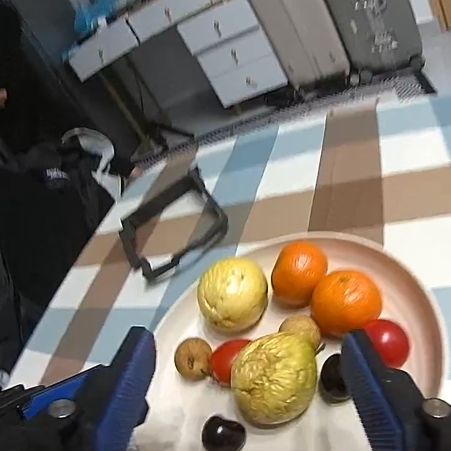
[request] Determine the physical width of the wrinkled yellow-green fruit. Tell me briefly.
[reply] 4.9 cm, roughly.
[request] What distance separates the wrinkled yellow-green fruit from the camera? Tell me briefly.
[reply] Close to 19.0 cm.
